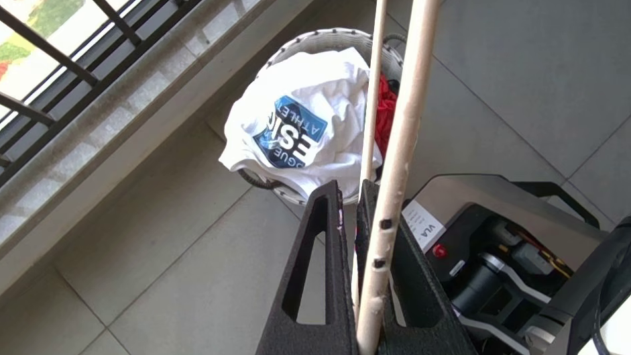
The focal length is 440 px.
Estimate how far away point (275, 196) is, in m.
1.220
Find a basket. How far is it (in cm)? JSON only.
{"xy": [332, 39], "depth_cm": 91.9}
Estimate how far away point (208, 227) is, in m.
1.223
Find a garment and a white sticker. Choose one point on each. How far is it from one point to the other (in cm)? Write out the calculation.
Garment: at (293, 129), depth ≈ 81.9 cm
White sticker: at (427, 229), depth ≈ 95.2 cm
Gap across the image ≈ 34.3 cm
Depth gap = 95.2 - 81.9 = 13.3 cm
Total distance = √(gap across the image² + depth gap²) = √(34.3² + 13.3²) = 36.8 cm
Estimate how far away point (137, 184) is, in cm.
123.1
